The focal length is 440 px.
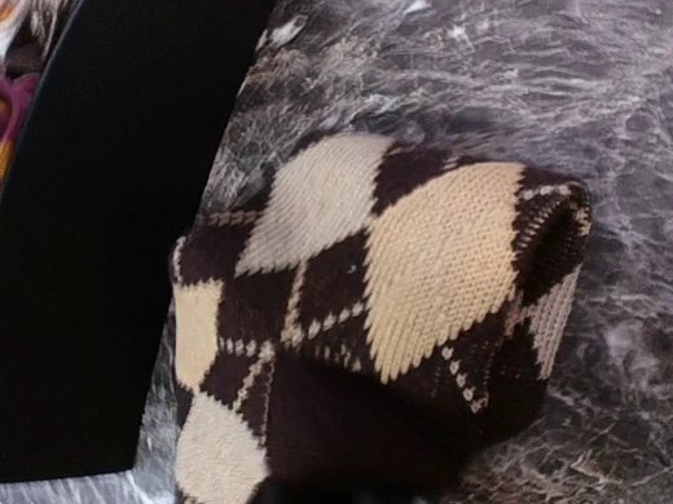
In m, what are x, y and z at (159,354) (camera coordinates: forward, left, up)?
(0.159, 0.068, -0.039)

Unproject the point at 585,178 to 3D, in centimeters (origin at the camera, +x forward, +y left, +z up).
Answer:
(10.1, -6.4, 1.9)

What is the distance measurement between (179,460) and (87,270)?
0.07 m

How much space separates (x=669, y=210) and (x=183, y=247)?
0.13 meters

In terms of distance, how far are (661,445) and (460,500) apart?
0.171ft

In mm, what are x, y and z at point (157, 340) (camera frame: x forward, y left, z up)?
(158, 69, -34)

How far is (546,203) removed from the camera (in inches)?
3.02

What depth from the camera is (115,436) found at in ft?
0.48

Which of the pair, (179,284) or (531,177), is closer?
(531,177)

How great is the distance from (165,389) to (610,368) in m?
0.15

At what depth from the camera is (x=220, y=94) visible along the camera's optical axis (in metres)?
0.16

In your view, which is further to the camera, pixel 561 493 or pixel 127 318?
pixel 127 318

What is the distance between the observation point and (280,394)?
9.0 cm

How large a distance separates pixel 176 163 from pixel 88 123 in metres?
0.04

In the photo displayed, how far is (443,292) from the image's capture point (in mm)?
82

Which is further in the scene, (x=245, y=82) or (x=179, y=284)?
(x=245, y=82)

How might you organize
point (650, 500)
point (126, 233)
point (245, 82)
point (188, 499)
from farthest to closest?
1. point (245, 82)
2. point (126, 233)
3. point (188, 499)
4. point (650, 500)

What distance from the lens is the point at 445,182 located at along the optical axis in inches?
3.46

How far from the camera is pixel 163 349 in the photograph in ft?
0.52

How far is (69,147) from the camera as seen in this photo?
11.6 centimetres

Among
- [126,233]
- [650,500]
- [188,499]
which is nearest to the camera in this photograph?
[650,500]

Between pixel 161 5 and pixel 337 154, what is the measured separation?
0.290 ft

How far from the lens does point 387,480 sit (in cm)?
8.0
